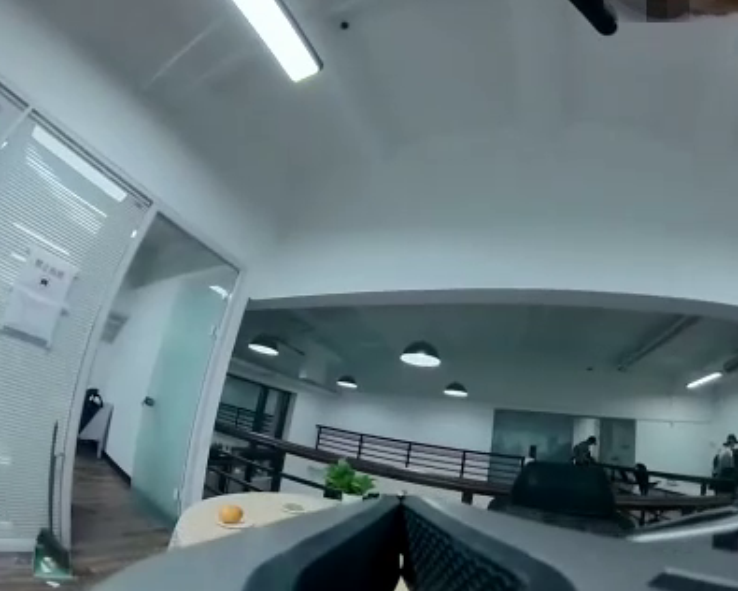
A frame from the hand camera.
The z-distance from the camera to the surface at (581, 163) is one hundred eighty-three centimetres.
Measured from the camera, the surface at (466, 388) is six hundred thirty-one centimetres away.
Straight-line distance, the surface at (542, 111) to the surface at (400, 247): one hundred seventy centimetres.
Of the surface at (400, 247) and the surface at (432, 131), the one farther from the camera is the surface at (432, 131).
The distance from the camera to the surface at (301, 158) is two hundred eighty-two centimetres.
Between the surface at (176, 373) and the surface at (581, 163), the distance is three hundred eighty-two centimetres.
